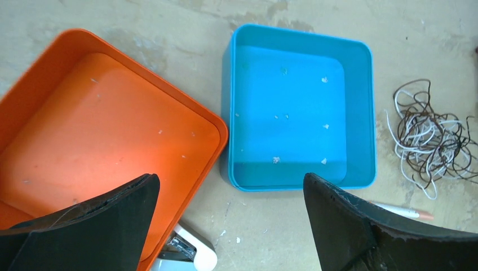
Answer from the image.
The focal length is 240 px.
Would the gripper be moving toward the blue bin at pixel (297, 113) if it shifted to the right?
yes
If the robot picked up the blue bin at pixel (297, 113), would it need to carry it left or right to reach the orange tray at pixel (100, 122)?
left
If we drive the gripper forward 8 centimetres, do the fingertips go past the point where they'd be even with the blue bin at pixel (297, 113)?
no
